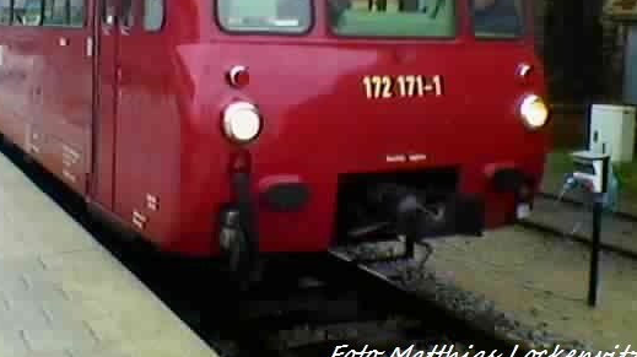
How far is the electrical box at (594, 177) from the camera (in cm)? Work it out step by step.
Endpoints: (594, 151), (594, 193)
Real size ≈ 30.0 cm
Size in the image = 193 − 151 = 42 px
Focal length ≈ 860 px
Distance from the camera = focal length × real size / size in the image = 860 × 30.0 / 42 = 614.3 cm
